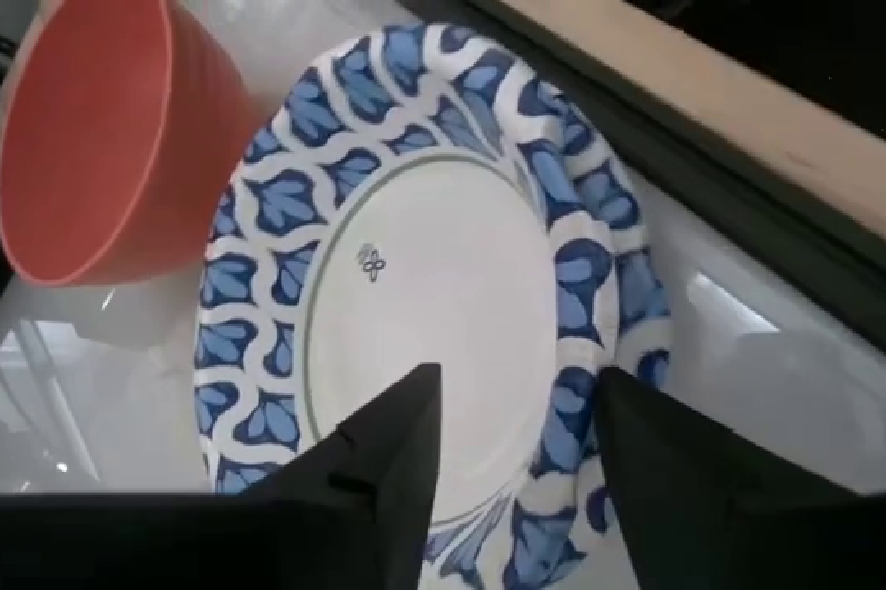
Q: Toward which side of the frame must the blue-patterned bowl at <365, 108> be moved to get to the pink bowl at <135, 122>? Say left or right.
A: Left
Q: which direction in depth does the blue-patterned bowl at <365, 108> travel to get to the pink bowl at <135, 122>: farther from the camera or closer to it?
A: Farther
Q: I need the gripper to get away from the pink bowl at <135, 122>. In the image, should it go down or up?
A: Down
